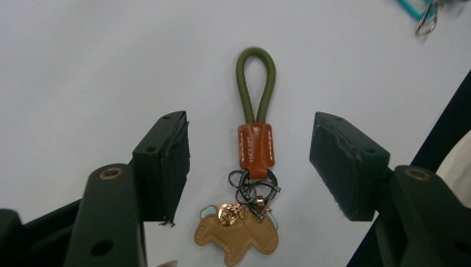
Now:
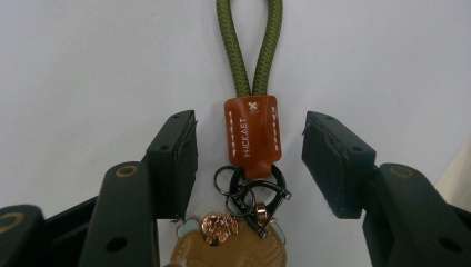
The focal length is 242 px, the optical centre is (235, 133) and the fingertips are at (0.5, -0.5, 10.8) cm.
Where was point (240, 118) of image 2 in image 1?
[247, 137]
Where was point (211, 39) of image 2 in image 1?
[231, 90]
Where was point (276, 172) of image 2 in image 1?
[270, 175]
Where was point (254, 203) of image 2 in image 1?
[256, 195]
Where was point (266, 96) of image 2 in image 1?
[264, 124]
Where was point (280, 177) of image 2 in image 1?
[273, 178]
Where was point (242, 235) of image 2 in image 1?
[246, 218]
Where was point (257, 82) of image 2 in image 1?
[259, 115]
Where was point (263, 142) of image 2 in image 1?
[262, 154]
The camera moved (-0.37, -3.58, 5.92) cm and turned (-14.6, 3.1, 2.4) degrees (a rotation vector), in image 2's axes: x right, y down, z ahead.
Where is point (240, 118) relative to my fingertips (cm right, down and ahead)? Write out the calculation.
Match in image 1: (247, 137)
Lens distortion: small
With the camera's turn undone = (247, 137) rotated by (14.6, -3.1, -2.4) degrees = (233, 74)
Disparity in y = 74 − 118 = -44 px
Pixels from centre = 74 − 133 = -59 px
Depth = (focal length × move down − pixels from centre × move ahead) / disparity = (242 × (-3.58) − (-59) × 5.92) / (-44) = (-866.36 − (-349.28)) / (-44) = -517.08 / (-44) = 11.8 cm
Right of the camera = (x − centre x) × depth / focal length = (240 − 235) × 11.8 / 242 = 0.2 cm
Down from the camera = (y − centre y) × depth / focal length = (118 − 133) × 11.8 / 242 = -0.7 cm
From the fingertips = (right, down, depth) − fingertips = (0.2, -0.7, 11.8) − (0.5, -0.5, 10.8) = (-0.3, -0.2, 1.0) cm
Between the fingers? maybe
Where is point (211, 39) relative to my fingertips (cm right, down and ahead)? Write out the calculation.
Match in image 1: (231, 90)
Lens distortion: small
With the camera's turn undone = (231, 90) rotated by (14.6, -3.1, -2.4) degrees = (214, 22)
Disparity in y = 22 − 39 = -17 px
Pixels from centre = 22 − 133 = -111 px
Depth = (focal length × move down − pixels from centre × move ahead) / disparity = (242 × (-3.58) − (-111) × 5.92) / (-17) = (-866.36 − (-657.12)) / (-17) = -209.24 / (-17) = 12.3 cm
Right of the camera = (x − centre x) × depth / focal length = (211 − 235) × 12.3 / 242 = -1.2 cm
Down from the camera = (y − centre y) × depth / focal length = (39 − 133) × 12.3 / 242 = -4.8 cm
From the fingertips = (right, down, depth) − fingertips = (-1.2, -4.8, 12.3) − (0.5, -0.5, 10.8) = (-1.7, -4.3, 1.5) cm
Between the fingers? no
